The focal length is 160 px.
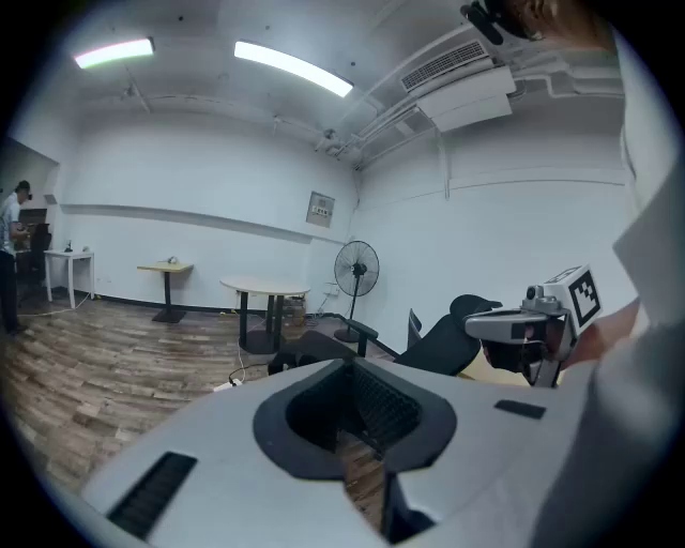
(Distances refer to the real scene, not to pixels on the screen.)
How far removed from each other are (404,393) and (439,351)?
2.310 ft

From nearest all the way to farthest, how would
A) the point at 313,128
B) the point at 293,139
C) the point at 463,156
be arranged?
the point at 463,156
the point at 313,128
the point at 293,139

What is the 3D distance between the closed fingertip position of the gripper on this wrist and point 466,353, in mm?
556

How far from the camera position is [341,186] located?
281.9 centimetres

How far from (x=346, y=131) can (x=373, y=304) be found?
2801mm

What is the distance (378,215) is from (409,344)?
201.2 centimetres

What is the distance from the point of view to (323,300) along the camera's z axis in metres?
3.017

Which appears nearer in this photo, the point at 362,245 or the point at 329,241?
the point at 362,245

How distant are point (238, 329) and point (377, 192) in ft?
9.800

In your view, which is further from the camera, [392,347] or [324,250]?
[324,250]

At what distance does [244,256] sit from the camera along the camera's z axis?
225.0 centimetres

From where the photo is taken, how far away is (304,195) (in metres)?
2.500

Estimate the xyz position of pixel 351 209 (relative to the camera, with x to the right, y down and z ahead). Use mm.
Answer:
(108, -1306, 2999)

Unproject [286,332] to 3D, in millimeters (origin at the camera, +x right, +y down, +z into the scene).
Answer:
(-839, 790, 2128)

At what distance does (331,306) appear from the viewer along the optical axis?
122.55 inches

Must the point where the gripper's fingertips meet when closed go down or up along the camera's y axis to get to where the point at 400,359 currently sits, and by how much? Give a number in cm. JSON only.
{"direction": "down", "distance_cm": 43.3}

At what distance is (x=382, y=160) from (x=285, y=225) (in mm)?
2044

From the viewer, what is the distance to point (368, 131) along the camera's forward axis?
6.264 ft

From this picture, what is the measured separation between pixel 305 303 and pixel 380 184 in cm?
241.3

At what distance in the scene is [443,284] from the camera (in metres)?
1.556

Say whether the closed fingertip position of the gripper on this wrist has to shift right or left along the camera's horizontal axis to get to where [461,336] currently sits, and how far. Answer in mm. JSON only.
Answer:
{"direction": "right", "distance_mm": 451}

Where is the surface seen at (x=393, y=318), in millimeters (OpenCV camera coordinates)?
(631, 564, 2075)

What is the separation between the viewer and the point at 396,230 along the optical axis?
2.164 meters

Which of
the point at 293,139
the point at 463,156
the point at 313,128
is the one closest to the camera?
the point at 463,156

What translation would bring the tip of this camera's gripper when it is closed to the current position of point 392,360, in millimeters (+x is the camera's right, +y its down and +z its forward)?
(576, 1010, 1761)

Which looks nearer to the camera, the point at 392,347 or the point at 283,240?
the point at 392,347

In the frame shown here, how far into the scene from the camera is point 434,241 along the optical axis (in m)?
1.685
